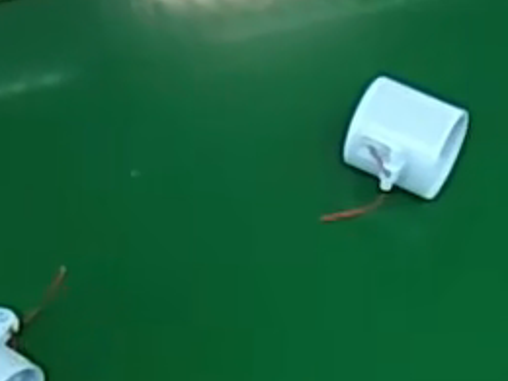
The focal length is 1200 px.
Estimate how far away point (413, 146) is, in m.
0.657
